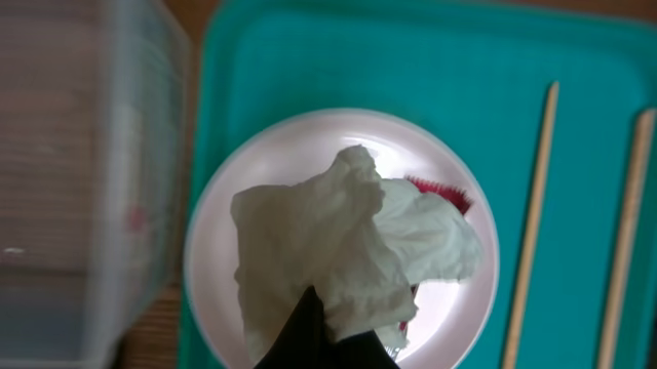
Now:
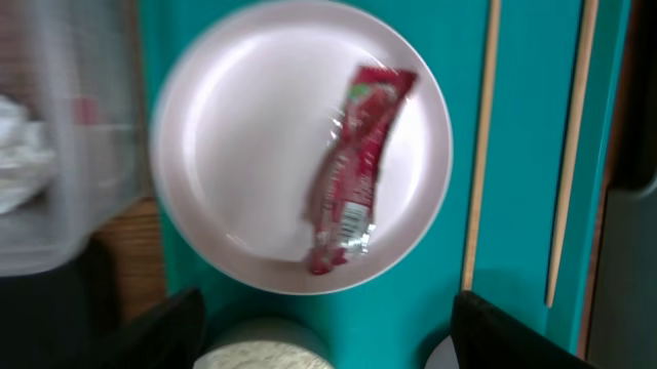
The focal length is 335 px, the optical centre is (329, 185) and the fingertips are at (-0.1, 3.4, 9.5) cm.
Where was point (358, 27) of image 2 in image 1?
[406, 140]
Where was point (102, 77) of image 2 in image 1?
[153, 176]
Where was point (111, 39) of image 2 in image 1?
[167, 132]
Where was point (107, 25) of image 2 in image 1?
[165, 117]
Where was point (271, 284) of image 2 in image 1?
out of view
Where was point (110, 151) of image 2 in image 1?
[147, 248]
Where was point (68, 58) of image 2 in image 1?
[130, 171]
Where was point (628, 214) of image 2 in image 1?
out of view
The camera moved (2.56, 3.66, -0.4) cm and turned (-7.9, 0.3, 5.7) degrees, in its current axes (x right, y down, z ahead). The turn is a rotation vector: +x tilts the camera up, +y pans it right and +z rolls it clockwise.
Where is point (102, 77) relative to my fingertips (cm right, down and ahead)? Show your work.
Same point in image 1: (153, 176)
Lens distortion: small
Without the rotation = (153, 176) rotated by (7.9, -0.3, -5.7) degrees = (147, 147)
Parallax in y = 147 - 77 = 70 px
Pixels from centre = 147 - 185 = -38 px
Depth = (focal length * move down - pixels from centre * move ahead) / parallax = (335 * 3.66 - (-38) * (-0.4)) / 70 = (1226.1 - 15.2) / 70 = 1210.9 / 70 = 17.3 cm
Right of the camera ≈ -11.9 cm
Down from the camera ≈ -5.7 cm
Offset = (right, down, depth) - fingertips = (-11.9, -5.7, 17.3) - (-0.1, 3.4, 9.5) = (-11.8, -9.1, 7.8) cm
Would closing now pinch that exact spot? no
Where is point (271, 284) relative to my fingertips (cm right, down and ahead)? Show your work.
Same point in image 1: out of view, so can't triangulate
Depth by eye ≈ 22.8 cm
Right of the camera = (x - centre x) * depth / focal length = (271 - 329) * 22.8 / 335 = -3.9 cm
Down from the camera = (y - centre y) * depth / focal length = (284 - 185) * 22.8 / 335 = 6.7 cm
Offset = (right, down, depth) - fingertips = (-3.9, 6.7, 22.8) - (-0.1, 3.4, 9.5) = (-3.8, 3.3, 13.3) cm
Would closing now pinch that exact spot? no
